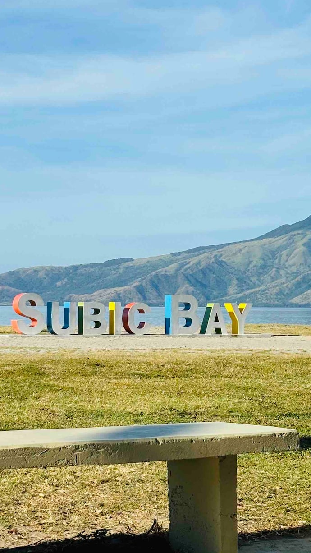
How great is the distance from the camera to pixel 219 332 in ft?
118

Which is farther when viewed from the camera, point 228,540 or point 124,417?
point 124,417

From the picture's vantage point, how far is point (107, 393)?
1303cm

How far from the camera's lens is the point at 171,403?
11832 mm

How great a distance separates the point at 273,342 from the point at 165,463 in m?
23.7

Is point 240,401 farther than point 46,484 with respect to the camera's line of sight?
Yes

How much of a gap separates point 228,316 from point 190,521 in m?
32.6

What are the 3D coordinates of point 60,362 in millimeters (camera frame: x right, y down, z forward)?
(-1986, 1804, 19045)

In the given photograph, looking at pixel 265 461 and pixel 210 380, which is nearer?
pixel 265 461

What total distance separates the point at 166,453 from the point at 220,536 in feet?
1.78

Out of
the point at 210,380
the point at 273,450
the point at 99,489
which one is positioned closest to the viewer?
the point at 273,450

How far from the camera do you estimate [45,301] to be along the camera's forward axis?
3596cm

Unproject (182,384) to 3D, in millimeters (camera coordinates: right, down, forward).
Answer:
(429, 1731, 14660)

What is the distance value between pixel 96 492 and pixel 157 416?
12.5ft

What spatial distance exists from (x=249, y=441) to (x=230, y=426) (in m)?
0.37

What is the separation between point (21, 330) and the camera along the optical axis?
34.1 meters

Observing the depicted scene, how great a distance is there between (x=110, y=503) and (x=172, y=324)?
1154 inches

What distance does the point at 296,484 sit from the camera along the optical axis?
685cm

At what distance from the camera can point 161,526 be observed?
5551mm

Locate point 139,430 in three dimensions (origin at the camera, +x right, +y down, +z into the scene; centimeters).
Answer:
(-8, 80, 474)

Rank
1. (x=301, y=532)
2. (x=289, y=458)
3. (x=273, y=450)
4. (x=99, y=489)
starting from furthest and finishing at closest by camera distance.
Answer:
(x=289, y=458), (x=99, y=489), (x=301, y=532), (x=273, y=450)

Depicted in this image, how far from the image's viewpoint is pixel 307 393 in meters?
13.3

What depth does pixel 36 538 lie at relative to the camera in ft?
17.2
